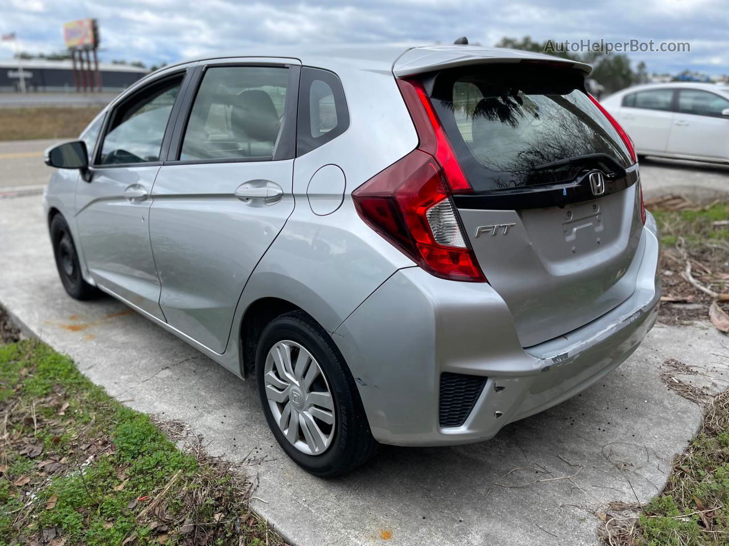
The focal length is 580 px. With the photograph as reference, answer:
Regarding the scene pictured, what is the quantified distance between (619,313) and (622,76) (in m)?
30.5

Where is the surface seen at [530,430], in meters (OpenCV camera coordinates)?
(0.79, 0.75, 2.79)

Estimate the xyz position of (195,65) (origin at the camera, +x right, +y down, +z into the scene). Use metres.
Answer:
(-0.91, -1.11, 3.13)

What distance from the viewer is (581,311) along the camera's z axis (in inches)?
89.1

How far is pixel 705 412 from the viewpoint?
2875 millimetres

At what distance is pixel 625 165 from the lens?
101 inches

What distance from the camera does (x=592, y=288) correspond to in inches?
90.2

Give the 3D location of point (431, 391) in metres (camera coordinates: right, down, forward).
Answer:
(0.23, 0.40, 1.98)

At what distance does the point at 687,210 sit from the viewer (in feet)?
22.4

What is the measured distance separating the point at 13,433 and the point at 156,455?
92cm

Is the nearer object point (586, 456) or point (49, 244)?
point (586, 456)

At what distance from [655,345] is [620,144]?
153 cm

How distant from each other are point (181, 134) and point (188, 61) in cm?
45

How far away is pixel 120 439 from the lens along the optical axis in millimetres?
2746

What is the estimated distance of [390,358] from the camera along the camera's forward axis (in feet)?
6.51

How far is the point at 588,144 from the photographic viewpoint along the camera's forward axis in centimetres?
236

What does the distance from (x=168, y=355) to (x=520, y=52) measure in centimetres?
270

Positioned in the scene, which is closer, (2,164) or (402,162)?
(402,162)

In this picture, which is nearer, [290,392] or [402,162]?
[402,162]

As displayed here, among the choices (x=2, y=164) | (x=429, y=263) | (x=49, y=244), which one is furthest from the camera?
(x=2, y=164)

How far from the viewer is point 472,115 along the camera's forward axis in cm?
212

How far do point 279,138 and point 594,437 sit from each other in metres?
1.97

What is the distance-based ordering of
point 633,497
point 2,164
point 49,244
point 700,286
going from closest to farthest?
point 633,497 → point 700,286 → point 49,244 → point 2,164
